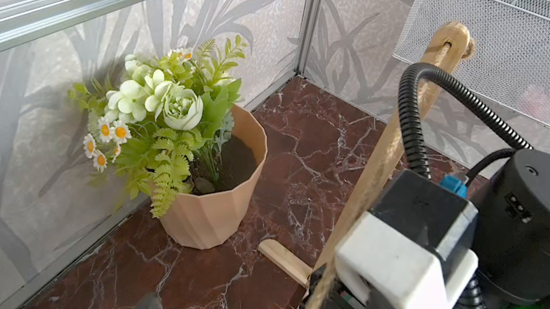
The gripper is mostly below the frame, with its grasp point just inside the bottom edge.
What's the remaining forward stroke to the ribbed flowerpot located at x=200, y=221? Roughly 32.2 cm.
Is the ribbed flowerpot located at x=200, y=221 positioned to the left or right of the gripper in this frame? Left.
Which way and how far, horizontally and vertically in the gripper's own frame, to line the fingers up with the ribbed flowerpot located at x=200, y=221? Left by 9.4 cm; down by 27.2 cm.
